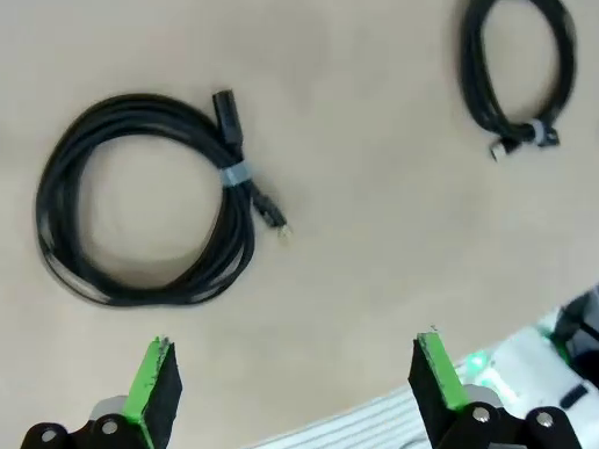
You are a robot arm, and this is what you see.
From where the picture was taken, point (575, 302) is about 207.7 cm away.
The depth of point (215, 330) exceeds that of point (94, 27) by 9.4 cm.
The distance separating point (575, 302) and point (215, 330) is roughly 247.5 cm.
